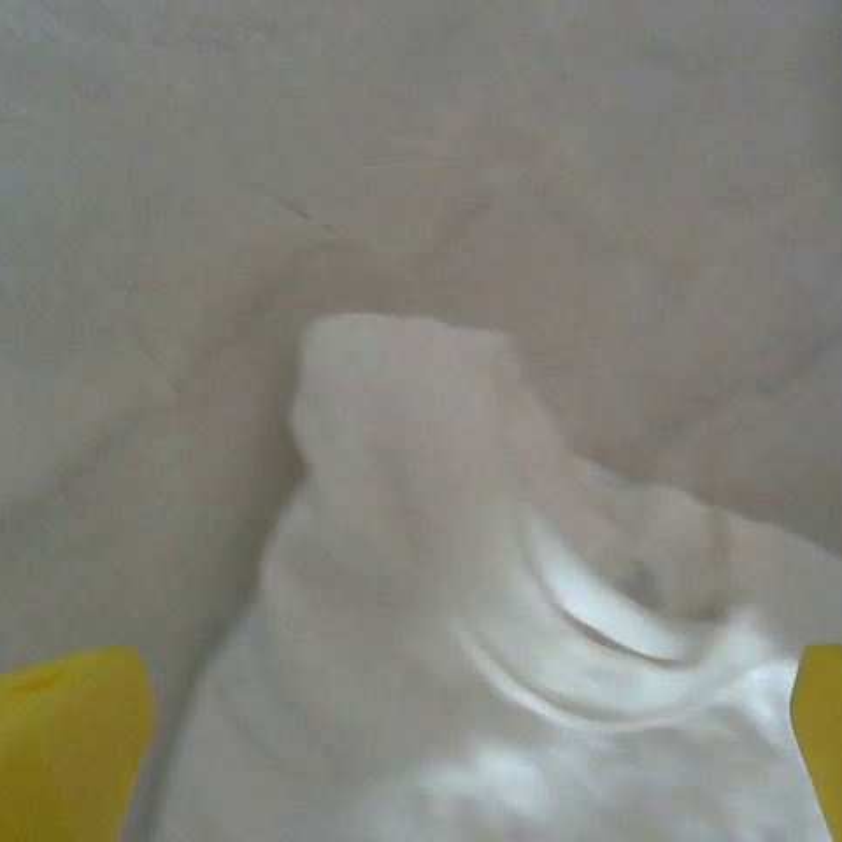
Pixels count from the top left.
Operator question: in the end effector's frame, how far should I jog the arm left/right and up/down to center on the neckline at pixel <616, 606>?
right 1.8 inches, down 2.9 inches

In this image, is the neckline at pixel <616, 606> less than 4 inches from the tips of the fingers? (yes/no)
no

